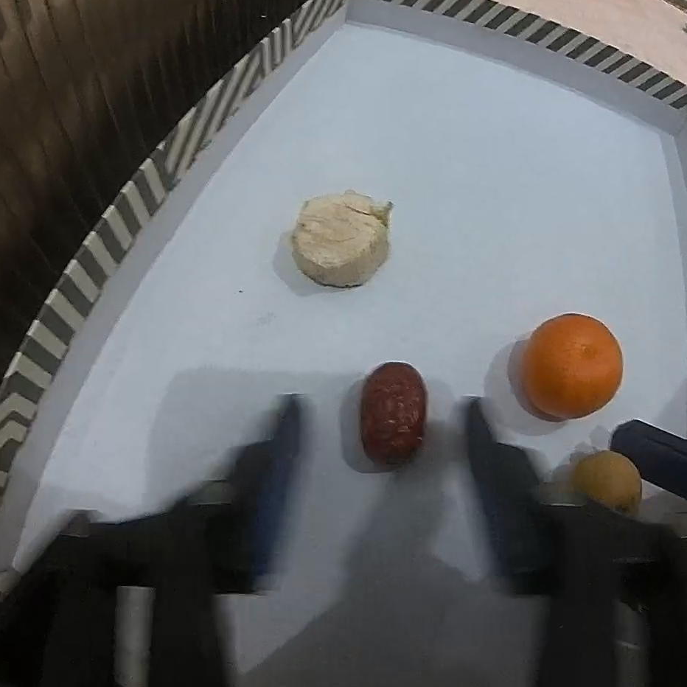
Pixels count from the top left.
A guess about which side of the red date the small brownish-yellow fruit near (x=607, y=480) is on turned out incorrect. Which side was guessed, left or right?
left

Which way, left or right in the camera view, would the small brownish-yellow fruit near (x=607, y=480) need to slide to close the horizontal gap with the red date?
left

